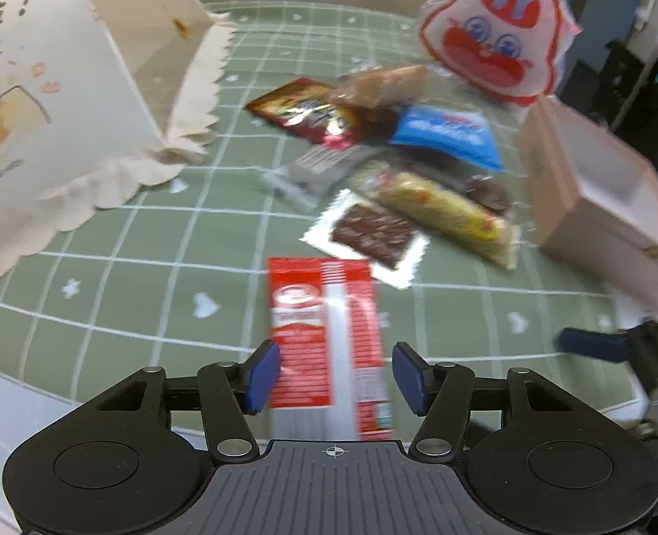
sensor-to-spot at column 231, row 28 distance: 46cm
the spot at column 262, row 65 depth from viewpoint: 38cm
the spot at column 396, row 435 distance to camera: 16cm
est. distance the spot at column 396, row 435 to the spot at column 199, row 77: 40cm
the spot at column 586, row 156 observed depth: 32cm
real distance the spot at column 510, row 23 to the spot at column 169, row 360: 52cm
